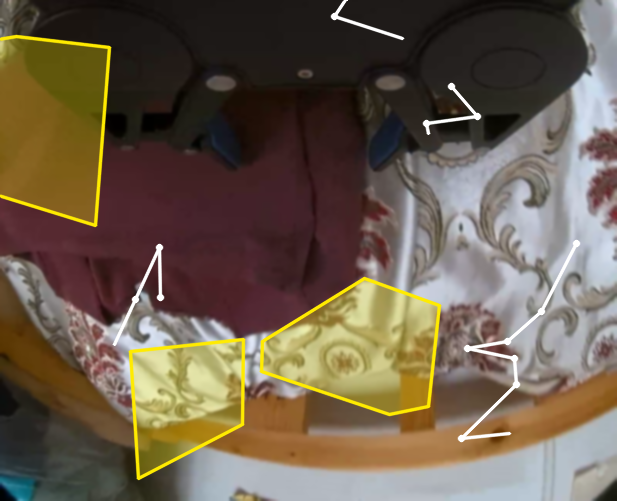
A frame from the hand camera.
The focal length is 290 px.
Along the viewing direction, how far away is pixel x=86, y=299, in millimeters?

274mm

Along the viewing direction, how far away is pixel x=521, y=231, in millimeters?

187mm

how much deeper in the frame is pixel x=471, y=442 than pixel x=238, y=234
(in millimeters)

55mm

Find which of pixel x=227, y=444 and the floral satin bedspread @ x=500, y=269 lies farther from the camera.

pixel x=227, y=444

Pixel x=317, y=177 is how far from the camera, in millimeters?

172mm

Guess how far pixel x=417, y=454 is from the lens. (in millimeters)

269mm

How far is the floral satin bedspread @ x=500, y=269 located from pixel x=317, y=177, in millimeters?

194mm

